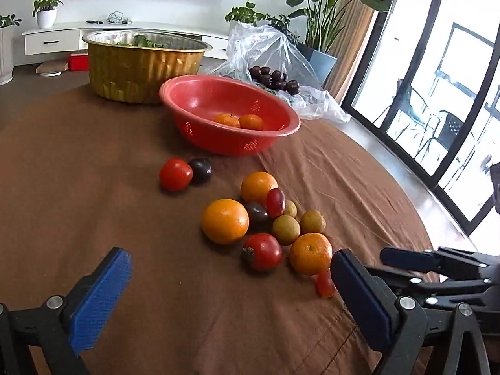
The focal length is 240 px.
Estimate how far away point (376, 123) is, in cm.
228.5
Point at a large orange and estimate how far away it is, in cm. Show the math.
Position in the image: (225, 217)
Edges: (208, 238), (241, 204)
Size in the image = √((241 − 208)² + (238 − 204)²) = 47 px
Physical size ≈ 3.8 cm
Depth = focal length × physical size / size in the image = 240 × 3.8 / 47 = 19.4 cm
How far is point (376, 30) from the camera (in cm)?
189.1
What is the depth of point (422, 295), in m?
0.103
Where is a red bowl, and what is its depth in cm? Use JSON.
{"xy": [195, 99], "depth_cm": 37.3}
